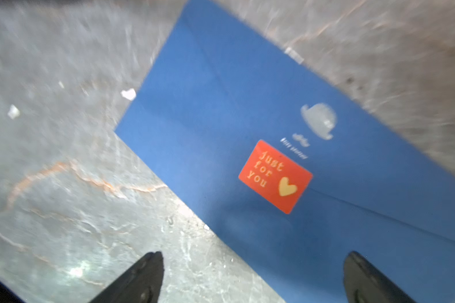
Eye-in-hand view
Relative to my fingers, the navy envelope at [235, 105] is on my left.
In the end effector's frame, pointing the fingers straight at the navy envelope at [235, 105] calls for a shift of 0.5 inches left and 2.2 inches up.
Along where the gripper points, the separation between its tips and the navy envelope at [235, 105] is 2.4 inches.
